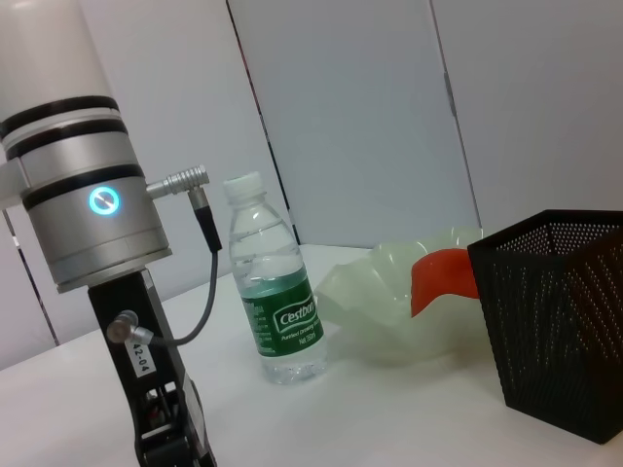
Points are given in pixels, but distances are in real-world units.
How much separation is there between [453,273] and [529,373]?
13.3cm

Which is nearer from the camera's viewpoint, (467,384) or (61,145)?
(61,145)

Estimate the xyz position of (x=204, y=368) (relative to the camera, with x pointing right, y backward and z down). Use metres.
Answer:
(-0.112, -0.586, 0.132)

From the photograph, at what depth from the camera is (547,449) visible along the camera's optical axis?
33.1 cm

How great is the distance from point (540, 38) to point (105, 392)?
53.6cm

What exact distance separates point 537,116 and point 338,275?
244 mm

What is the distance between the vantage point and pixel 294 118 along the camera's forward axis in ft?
2.96

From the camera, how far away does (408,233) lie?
780mm

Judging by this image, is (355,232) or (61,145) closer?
(61,145)

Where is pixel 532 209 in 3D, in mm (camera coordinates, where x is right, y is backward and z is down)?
(220, -608, -26)

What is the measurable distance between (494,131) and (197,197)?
38.9 cm

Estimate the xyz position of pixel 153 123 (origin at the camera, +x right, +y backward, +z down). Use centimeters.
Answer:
(-24.7, -88.9, -16.8)

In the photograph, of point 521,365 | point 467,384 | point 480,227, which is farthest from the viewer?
point 480,227

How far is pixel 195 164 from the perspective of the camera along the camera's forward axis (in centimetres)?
92.5

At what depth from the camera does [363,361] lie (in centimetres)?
50.1

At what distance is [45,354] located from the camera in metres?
0.79

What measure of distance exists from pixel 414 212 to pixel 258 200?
12.85 inches

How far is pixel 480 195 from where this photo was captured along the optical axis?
659 millimetres

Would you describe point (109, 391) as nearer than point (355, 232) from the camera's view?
Yes

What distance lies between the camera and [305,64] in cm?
83.3

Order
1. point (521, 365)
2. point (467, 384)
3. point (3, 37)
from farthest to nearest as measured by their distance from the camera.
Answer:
point (467, 384)
point (521, 365)
point (3, 37)

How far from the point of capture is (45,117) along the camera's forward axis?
0.942 ft

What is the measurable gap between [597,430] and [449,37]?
0.43 meters
